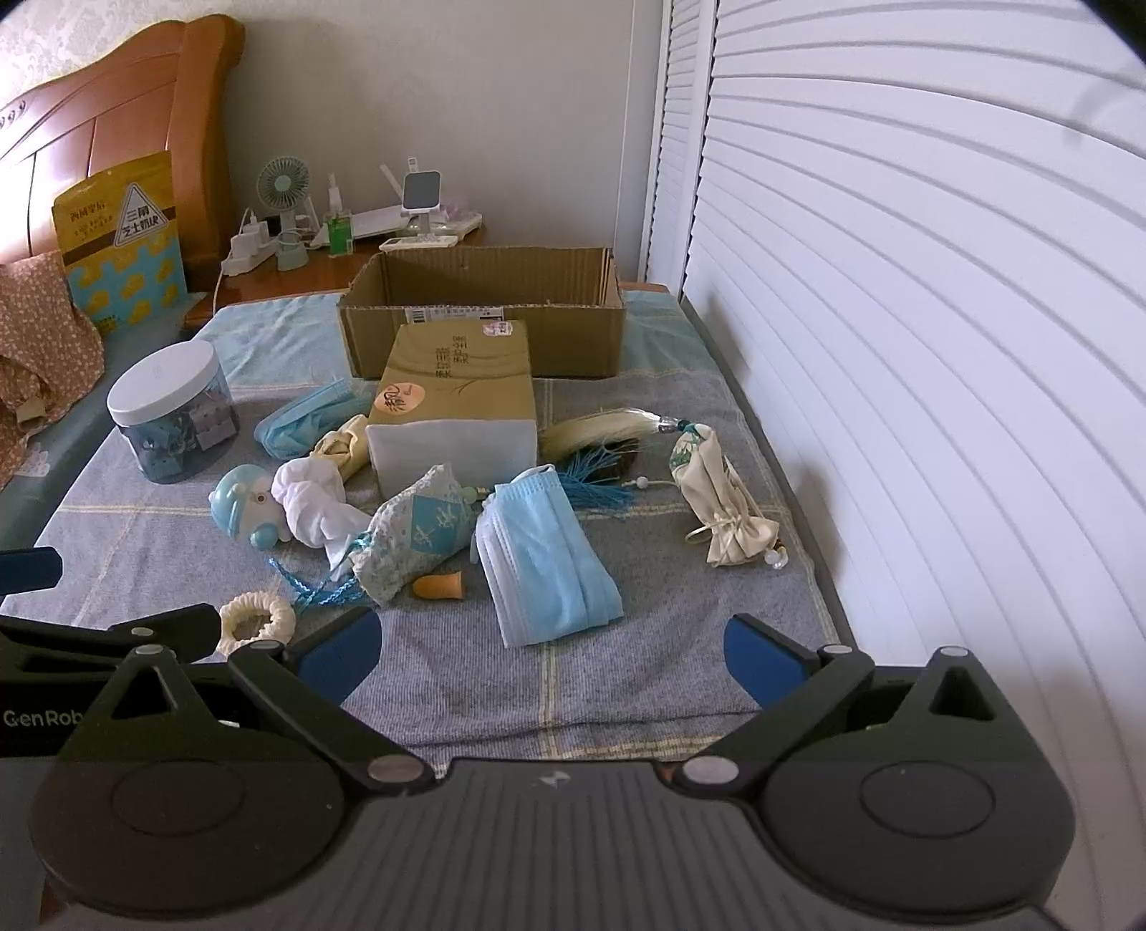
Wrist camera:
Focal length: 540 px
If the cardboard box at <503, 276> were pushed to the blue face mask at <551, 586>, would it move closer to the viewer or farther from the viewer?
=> Closer
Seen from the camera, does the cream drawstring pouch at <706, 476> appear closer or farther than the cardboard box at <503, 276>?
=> Closer
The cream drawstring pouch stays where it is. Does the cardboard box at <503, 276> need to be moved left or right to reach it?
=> Right
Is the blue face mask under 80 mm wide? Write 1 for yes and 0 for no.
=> 1
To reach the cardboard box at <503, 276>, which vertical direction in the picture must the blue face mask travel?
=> Up
